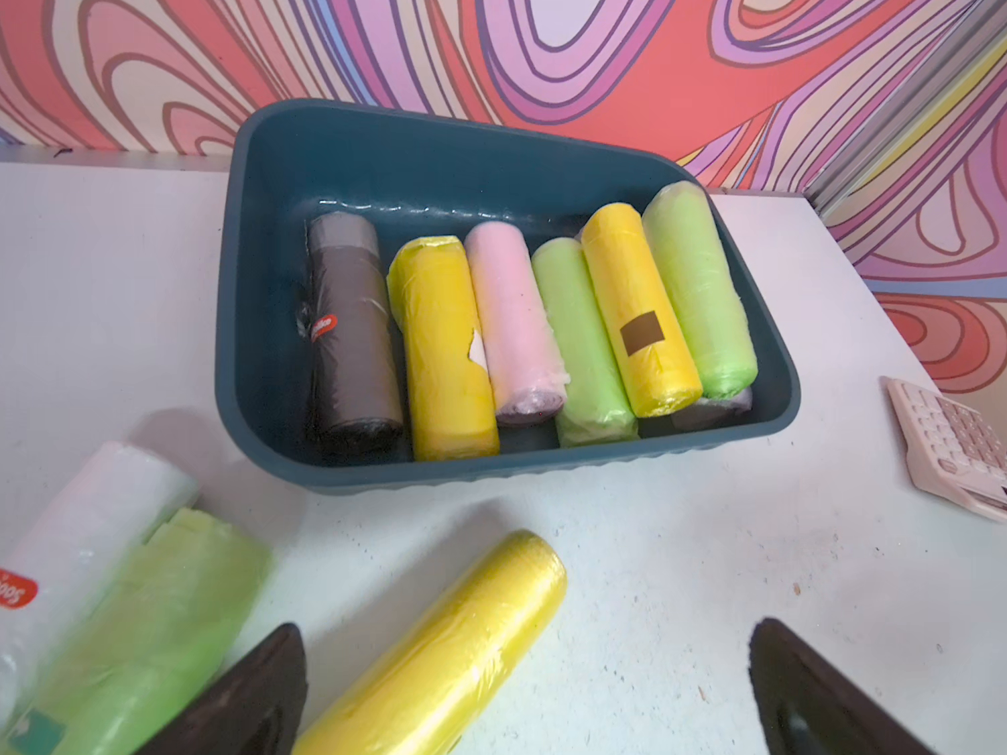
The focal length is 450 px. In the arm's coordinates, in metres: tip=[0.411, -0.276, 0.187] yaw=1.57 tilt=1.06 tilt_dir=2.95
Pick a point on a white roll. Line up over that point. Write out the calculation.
White roll: at (37, 558)
Spot straight below the gripper: (431, 672)
Error right in the picture ≈ -0.159 m
Error up in the picture ≈ 0.035 m
Picture right, in the arm's axes = (cos(yaw), sin(yaw)) = (cos(1.57), sin(1.57)) = (0.001, 1.000)
Picture up, in the arm's axes = (-sin(yaw), cos(yaw)) = (-1.000, 0.001)
Move = error right · picture right + error up · picture up = -0.159 · (0.001, 1.000) + 0.035 · (-1.000, 0.001) = (-0.035, -0.159) m
Target = tip + move = (0.411, -0.276) + (-0.035, -0.159) = (0.376, -0.435) m
Length of the move = √((-0.035)² + (-0.159)²) = 0.163 m
Already lined up (within 0.02 m)? 0.163 ≥ 0.02, so no
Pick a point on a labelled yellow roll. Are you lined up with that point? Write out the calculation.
Labelled yellow roll: at (638, 313)
Spot straight below the gripper: (431, 672)
Error right in the picture ≈ 0.101 m
Error up in the picture ≈ 0.179 m
Picture right, in the arm's axes = (cos(yaw), sin(yaw)) = (cos(1.57), sin(1.57)) = (0.001, 1.000)
Picture up, in the arm's axes = (-sin(yaw), cos(yaw)) = (-1.000, 0.001)
Move = error right · picture right + error up · picture up = 0.101 · (0.001, 1.000) + 0.179 · (-1.000, 0.001) = (-0.179, 0.101) m
Target = tip + move = (0.411, -0.276) + (-0.179, 0.101) = (0.232, -0.175) m
Length of the move = √((-0.179)² + 0.101²) = 0.206 m
Lined up (within 0.02 m)? 0.206 ≥ 0.02, so no
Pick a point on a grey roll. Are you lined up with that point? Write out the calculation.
Grey roll: at (354, 334)
Spot straight below the gripper: (431, 672)
Error right in the picture ≈ -0.061 m
Error up in the picture ≈ 0.160 m
Picture right, in the arm's axes = (cos(yaw), sin(yaw)) = (cos(1.57), sin(1.57)) = (0.001, 1.000)
Picture up, in the arm's axes = (-sin(yaw), cos(yaw)) = (-1.000, 0.001)
Move = error right · picture right + error up · picture up = -0.061 · (0.001, 1.000) + 0.160 · (-1.000, 0.001) = (-0.160, -0.061) m
Target = tip + move = (0.411, -0.276) + (-0.160, -0.061) = (0.251, -0.337) m
Length of the move = √((-0.160)² + (-0.061)²) = 0.171 m
Lined up (within 0.02 m)? 0.171 ≥ 0.02, so no
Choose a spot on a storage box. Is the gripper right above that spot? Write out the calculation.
Storage box: at (503, 469)
Spot straight below the gripper: (431, 672)
Error right in the picture ≈ 0.021 m
Error up in the picture ≈ 0.079 m
Picture right, in the arm's axes = (cos(yaw), sin(yaw)) = (cos(1.57), sin(1.57)) = (0.001, 1.000)
Picture up, in the arm's axes = (-sin(yaw), cos(yaw)) = (-1.000, 0.001)
Move = error right · picture right + error up · picture up = 0.021 · (0.001, 1.000) + 0.079 · (-1.000, 0.001) = (-0.079, 0.021) m
Target = tip + move = (0.411, -0.276) + (-0.079, 0.021) = (0.332, -0.255) m
Length of the move = √((-0.079)² + 0.021²) = 0.082 m
Lined up (within 0.02 m)? 0.082 ≥ 0.02, so no
